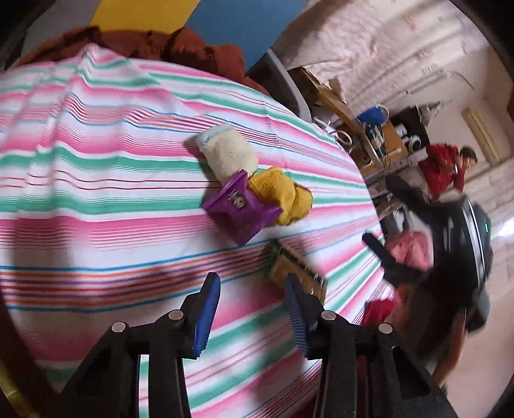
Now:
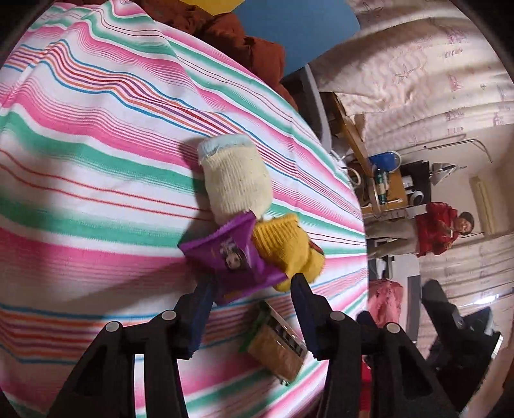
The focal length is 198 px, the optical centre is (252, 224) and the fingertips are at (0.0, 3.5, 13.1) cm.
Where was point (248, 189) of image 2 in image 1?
[238, 156]
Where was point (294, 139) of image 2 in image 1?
[270, 117]
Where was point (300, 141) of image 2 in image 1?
[276, 117]
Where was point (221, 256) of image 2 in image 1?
[230, 202]
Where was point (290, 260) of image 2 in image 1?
[281, 196]
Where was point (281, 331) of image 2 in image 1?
[295, 259]
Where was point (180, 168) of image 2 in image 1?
[188, 158]
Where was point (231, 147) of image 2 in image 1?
[219, 133]
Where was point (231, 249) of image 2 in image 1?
[236, 195]
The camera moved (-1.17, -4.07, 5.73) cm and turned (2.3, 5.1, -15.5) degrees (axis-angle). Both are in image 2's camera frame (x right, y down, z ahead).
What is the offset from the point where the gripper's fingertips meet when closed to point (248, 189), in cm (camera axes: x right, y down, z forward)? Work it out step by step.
Match in image 1: (238, 156)
Lens distortion: too large to triangulate
Depth by eye ~ 14.2 cm
Right of the camera = (x - centre x) * depth / focal length = (248 - 252) * 14.2 / 198 = -0.3 cm
Down from the camera = (y - centre y) * depth / focal length = (189 - 224) * 14.2 / 198 = -2.5 cm
From the fingertips = (right, down, depth) - fingertips = (-0.3, -2.5, 14.2) - (0.0, 3.5, 13.1) = (-0.3, -6.0, 1.1) cm
Would the fingertips close on that exact spot? no
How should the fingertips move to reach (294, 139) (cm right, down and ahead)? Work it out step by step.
Match in image 1: (270, 117)
Lens distortion: too large to triangulate
Depth by eye ~ 28.1 cm
Right of the camera ~ 6.5 cm
Down from the camera ~ -13.0 cm
From the fingertips = (right, down, depth) - fingertips = (6.5, -13.0, 28.1) - (0.0, 3.5, 13.1) = (6.5, -16.5, 15.0) cm
Would the fingertips close on that exact spot? no
